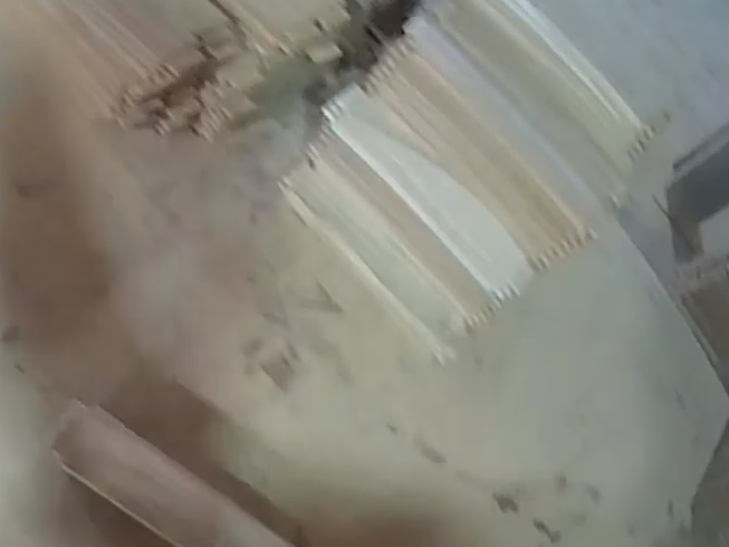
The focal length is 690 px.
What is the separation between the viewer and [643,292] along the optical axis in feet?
2.959

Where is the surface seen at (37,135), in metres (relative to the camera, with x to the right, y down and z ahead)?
(-0.307, -0.142, 0.604)

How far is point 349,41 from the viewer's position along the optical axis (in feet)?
2.513

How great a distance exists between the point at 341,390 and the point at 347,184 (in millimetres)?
207

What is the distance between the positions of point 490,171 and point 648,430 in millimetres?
402

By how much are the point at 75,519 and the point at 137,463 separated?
92mm

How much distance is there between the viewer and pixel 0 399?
0.491 metres

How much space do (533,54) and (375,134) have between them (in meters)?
0.189

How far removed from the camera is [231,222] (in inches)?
25.71

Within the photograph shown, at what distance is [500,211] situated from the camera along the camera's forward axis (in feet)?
2.134

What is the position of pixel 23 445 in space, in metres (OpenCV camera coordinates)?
(-0.267, 0.137, 0.483)

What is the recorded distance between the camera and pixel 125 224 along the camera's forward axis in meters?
0.602

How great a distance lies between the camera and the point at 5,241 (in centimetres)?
54.8

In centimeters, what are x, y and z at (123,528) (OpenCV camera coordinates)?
(-18.6, 20.5, 49.9)

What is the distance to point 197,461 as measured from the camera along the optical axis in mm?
547

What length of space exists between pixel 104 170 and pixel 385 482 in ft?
1.291

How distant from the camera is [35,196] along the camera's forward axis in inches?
22.71
